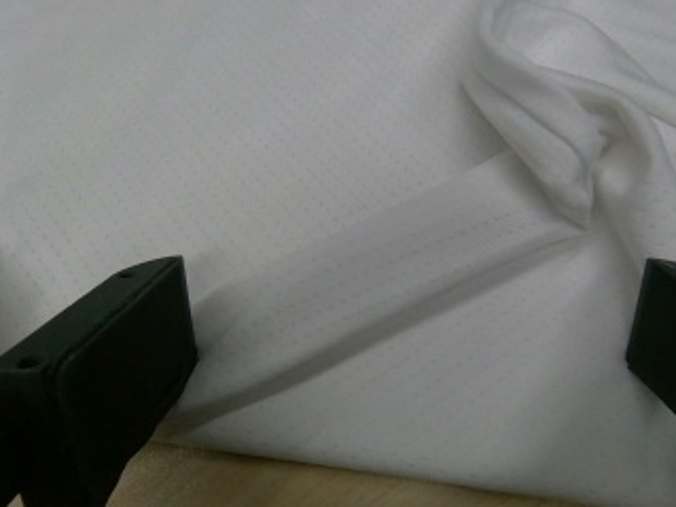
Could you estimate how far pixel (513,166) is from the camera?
Approximately 10.4 centimetres
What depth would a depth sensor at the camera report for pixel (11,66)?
Approximately 14.0 centimetres
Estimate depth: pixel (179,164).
Approximately 12.6 centimetres
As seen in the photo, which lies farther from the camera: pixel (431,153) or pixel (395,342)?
Pixel (431,153)
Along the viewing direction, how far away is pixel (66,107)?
Approximately 13.5 centimetres
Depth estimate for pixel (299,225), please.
Approximately 11.3 centimetres
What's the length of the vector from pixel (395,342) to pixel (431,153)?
Approximately 5.4 centimetres
